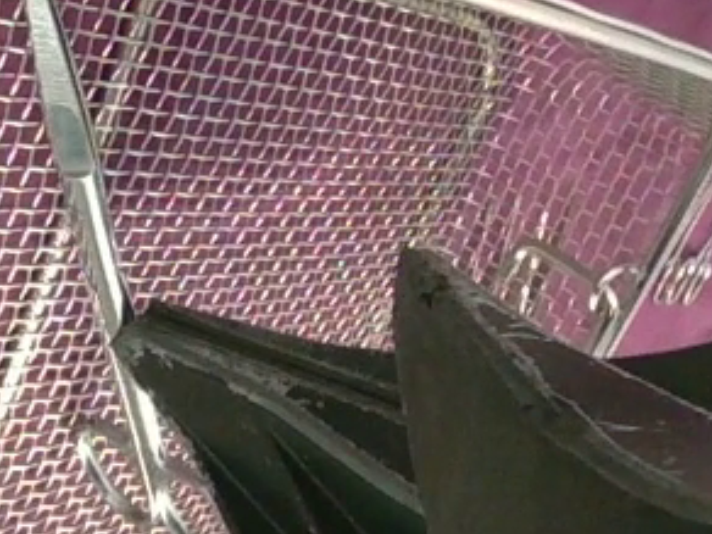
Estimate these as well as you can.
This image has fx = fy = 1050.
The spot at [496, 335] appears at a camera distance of 0.111 metres.
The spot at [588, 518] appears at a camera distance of 0.080 metres.
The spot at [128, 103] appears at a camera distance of 0.226 metres.
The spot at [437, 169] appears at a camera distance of 0.341 metres.
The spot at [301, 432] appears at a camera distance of 0.200 metres.
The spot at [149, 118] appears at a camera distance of 0.233 metres.
